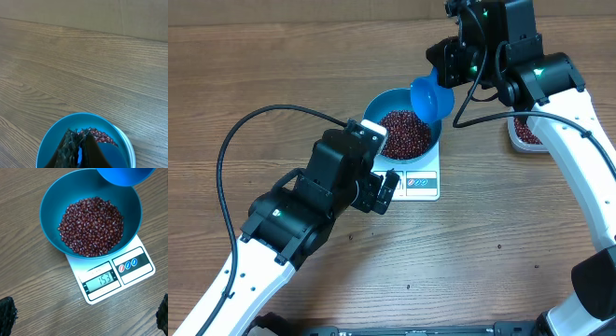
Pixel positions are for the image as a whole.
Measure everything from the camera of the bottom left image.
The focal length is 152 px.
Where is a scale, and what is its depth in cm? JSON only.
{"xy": [128, 268], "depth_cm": 30.2}
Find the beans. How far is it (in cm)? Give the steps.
Pixel: (91, 226)
Edges: (69, 247), (114, 205)
Apparent size = sqrt((114 - 69)**2 + (247 - 205)**2) = 62 px
Physical size ~ 12.5 cm
Distance from the camera = focal length * physical size / apparent size = 152 * 12.5 / 62 = 30.6 cm
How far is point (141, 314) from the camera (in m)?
0.292
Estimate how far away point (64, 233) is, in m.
0.297
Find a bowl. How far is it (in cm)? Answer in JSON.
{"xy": [52, 210], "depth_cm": 28.1}
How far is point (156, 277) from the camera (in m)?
0.312
